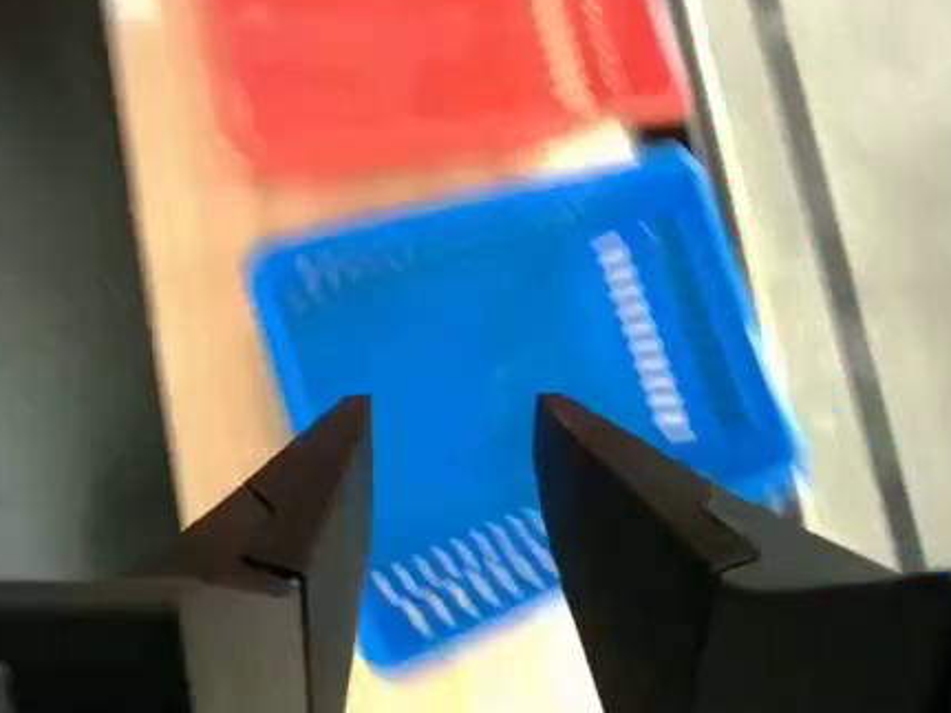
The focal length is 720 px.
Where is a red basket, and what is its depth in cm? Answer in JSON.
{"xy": [424, 38], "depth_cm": 28.1}
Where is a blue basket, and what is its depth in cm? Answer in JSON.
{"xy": [548, 290], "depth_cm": 27.5}
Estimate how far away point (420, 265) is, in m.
0.260
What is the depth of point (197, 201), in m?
0.240
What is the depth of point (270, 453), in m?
0.234
